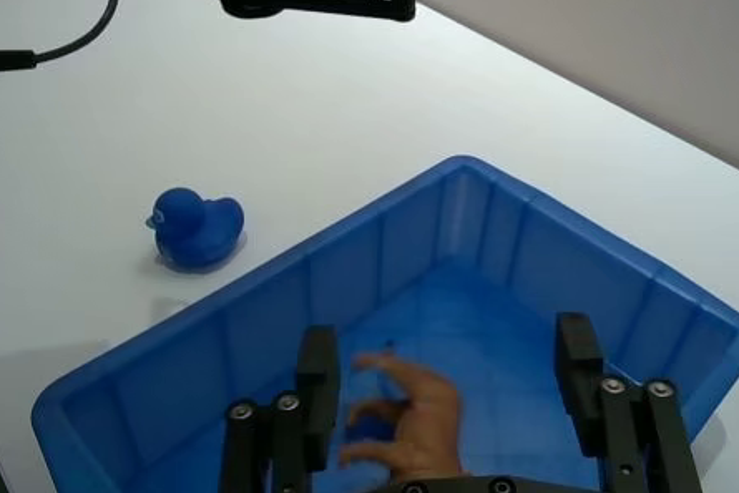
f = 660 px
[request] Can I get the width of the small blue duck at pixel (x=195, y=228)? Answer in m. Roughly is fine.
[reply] 0.05
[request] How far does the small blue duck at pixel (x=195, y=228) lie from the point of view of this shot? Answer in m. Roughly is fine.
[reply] 0.37
